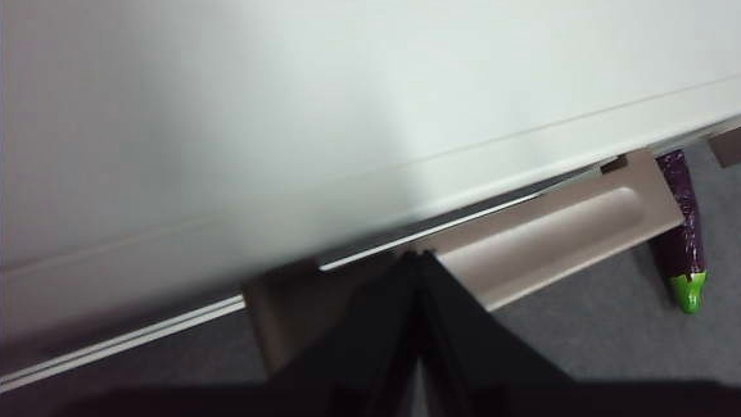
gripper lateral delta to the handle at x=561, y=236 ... 4 centimeters right.
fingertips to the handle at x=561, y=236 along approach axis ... 4 centimeters.
